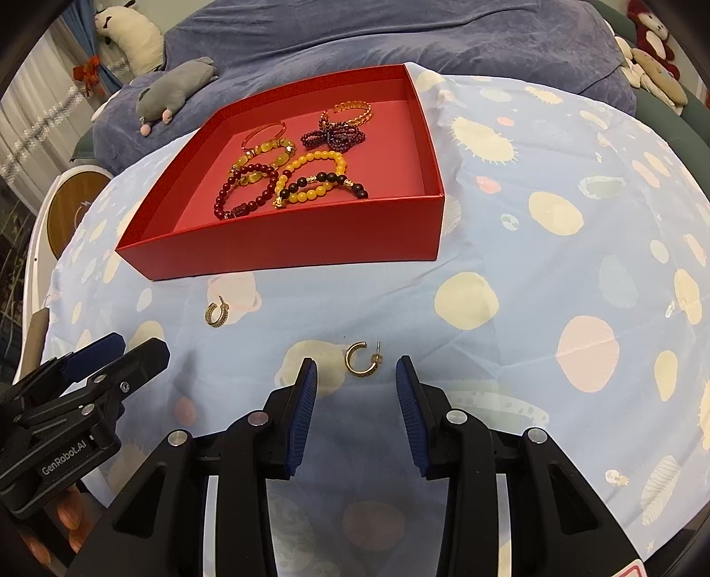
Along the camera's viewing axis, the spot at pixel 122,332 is 7 in out.
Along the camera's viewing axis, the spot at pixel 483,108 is 9 in out.
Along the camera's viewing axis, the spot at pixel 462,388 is 5 in out.
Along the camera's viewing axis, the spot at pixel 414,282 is 6 in out.
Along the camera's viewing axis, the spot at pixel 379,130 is 9 in out.
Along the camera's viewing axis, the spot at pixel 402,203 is 5 in out.
